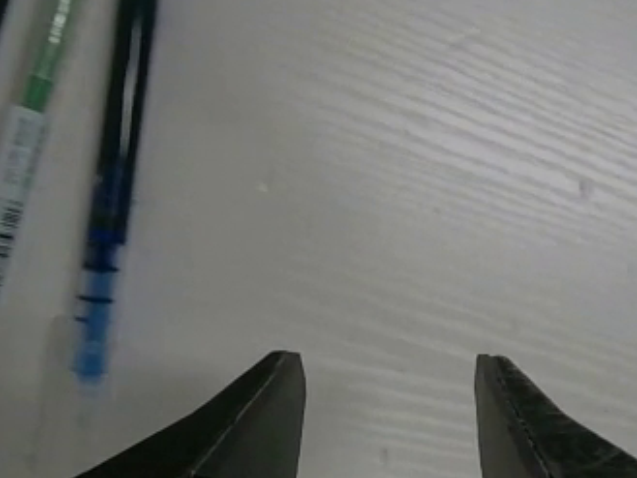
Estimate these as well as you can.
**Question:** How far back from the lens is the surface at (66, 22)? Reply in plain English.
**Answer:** It's roughly 19.6cm from the lens.

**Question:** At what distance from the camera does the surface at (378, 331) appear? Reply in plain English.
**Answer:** The camera is 20.4cm from the surface at (378, 331).

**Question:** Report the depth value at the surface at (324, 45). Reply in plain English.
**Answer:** 20.4cm from the camera.

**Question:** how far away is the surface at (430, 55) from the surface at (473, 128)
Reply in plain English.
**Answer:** Roughly 2.3cm in a straight line.

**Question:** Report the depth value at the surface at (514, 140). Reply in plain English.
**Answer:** Around 20.9cm.

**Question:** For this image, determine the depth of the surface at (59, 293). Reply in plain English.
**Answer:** About 19.5cm.

